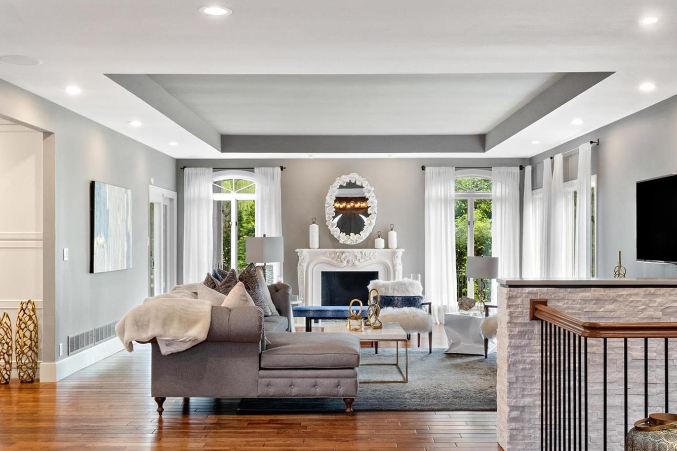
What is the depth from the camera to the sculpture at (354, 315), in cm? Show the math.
Edge pixels: (357, 299), (354, 331)
Physical size across the view ~ 33.5 cm
Size in pixels = sqrt((357 - 354)**2 + (331 - 299)**2) = 32 px
Focal length ~ 810 px
Distance from the camera = focal length * physical size / size in pixels = 810 * 33.5 / 32 = 848.0 cm
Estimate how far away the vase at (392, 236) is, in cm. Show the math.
Edge pixels: (391, 224), (392, 249)
Physical size across the view ~ 38.7 cm
Size in pixels = sqrt((392 - 391)**2 + (249 - 224)**2) = 25 px
Distance from the camera = focal length * physical size / size in pixels = 810 * 38.7 / 25 = 1253.9 cm
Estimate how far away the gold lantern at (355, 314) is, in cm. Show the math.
Edge pixels: (356, 298), (354, 331)
Physical size across the view ~ 33.8 cm
Size in pixels = sqrt((356 - 354)**2 + (331 - 298)**2) = 33 px
Distance from the camera = focal length * physical size / size in pixels = 810 * 33.8 / 33 = 829.6 cm
